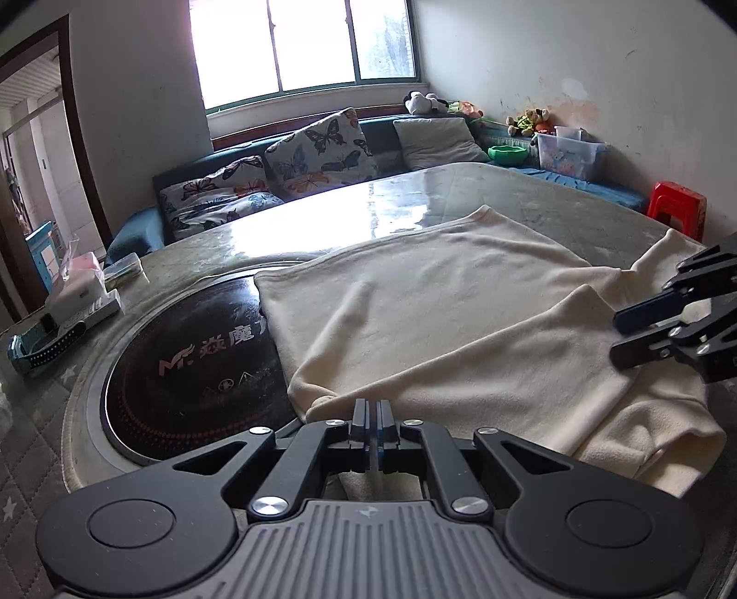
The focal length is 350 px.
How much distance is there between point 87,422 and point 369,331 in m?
0.245

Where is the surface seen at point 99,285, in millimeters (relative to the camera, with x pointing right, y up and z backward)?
(-348, 25, -340)

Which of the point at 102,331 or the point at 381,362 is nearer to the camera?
the point at 381,362

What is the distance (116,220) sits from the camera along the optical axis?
162.4 centimetres

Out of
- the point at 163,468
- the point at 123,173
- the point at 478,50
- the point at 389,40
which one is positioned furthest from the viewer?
the point at 389,40

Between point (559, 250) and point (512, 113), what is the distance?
8.223 ft

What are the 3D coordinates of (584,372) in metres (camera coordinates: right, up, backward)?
(0.130, -0.041, -0.171)

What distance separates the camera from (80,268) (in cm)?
34.2

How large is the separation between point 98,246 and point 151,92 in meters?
2.760

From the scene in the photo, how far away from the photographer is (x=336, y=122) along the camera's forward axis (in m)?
1.875

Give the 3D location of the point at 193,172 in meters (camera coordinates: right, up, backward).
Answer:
(-0.998, 0.746, -1.686)

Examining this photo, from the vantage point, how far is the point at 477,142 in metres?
2.338

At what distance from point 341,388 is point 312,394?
0.019 metres

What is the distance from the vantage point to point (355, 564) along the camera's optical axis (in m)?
0.045

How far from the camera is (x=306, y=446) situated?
3.48 inches

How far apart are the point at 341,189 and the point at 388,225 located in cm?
22.5

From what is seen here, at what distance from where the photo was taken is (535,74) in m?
1.807

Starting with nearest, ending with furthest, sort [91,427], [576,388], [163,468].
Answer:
1. [163,468]
2. [576,388]
3. [91,427]

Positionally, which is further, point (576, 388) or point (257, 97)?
point (257, 97)

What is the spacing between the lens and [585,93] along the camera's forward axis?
1543 millimetres

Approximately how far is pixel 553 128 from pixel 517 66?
0.554 metres

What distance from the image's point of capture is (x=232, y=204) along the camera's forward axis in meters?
1.610

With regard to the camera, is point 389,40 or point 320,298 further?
point 389,40
